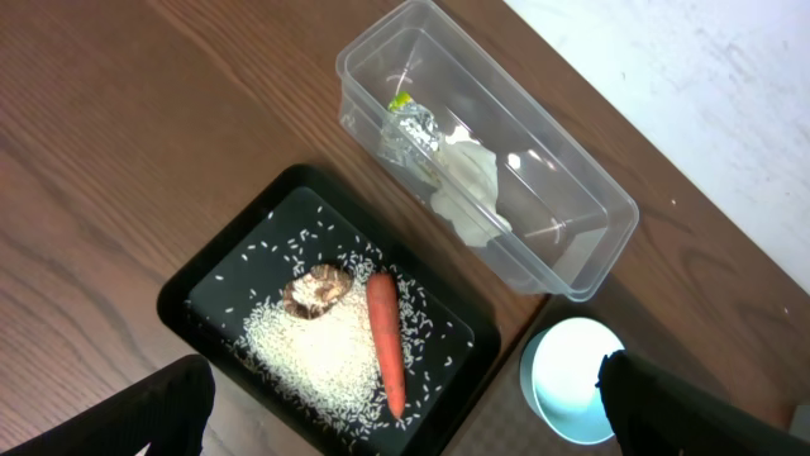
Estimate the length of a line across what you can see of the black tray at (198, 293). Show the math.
Physical span: about 29.4 cm
Edge pixels: (223, 230), (460, 424)
Apparent span = sqrt((460 - 223)^2 + (424 - 230)^2) = 306 px
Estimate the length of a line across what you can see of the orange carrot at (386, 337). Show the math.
Physical span: about 13.5 cm
Edge pixels: (379, 273), (395, 417)
Apparent span = sqrt((395 - 379)^2 + (417 - 273)^2) = 145 px
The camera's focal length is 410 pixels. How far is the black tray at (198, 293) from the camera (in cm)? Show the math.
Depth = focal length * physical span / apparent span = 410 * 29.4 / 306 = 39.4 cm
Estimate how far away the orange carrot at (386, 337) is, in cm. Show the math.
Depth = focal length * physical span / apparent span = 410 * 13.5 / 145 = 38.2 cm
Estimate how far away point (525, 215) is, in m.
0.490
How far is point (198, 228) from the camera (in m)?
0.388
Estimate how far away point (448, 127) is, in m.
0.479
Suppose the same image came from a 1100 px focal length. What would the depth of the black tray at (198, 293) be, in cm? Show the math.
Depth = focal length * physical span / apparent span = 1100 * 29.4 / 306 = 105.7 cm
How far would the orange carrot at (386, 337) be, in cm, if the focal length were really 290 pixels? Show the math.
Depth = focal length * physical span / apparent span = 290 * 13.5 / 145 = 27.0 cm
